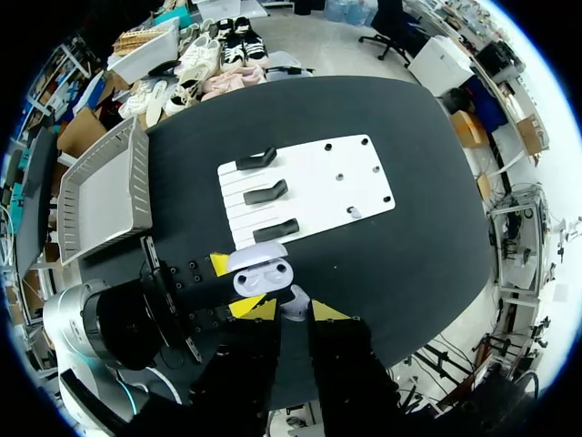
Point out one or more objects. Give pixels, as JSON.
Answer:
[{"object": "earbud", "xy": [293, 302]}]

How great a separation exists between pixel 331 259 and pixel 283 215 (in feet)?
0.362

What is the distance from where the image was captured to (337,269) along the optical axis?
0.322 metres

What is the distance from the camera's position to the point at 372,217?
0.334 meters

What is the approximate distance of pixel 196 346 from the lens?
11.25 inches

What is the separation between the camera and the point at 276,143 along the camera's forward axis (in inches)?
12.94

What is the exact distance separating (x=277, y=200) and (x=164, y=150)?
0.891 feet

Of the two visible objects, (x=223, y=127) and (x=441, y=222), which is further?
(x=441, y=222)

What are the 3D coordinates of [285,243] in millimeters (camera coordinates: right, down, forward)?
(-15, 25, 316)

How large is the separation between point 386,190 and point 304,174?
0.160 m

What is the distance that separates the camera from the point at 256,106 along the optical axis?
1.089 ft

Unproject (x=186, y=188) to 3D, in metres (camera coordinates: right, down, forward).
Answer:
(-0.199, -0.073, 0.308)

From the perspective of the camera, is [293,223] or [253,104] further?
[253,104]

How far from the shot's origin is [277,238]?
11.43 inches

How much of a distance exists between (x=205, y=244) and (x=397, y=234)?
357mm

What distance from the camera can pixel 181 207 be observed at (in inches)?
12.00

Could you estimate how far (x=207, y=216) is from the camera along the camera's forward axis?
0.308 m

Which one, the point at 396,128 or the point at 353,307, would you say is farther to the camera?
the point at 396,128
